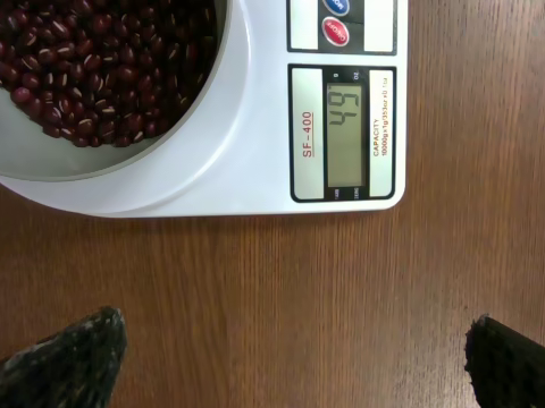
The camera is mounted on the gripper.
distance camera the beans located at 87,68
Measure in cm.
15.7 cm.
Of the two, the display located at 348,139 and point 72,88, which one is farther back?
The display located at 348,139.
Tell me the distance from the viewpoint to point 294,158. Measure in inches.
7.3 in.
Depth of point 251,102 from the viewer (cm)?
18.0 cm.
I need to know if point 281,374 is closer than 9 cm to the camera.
No.
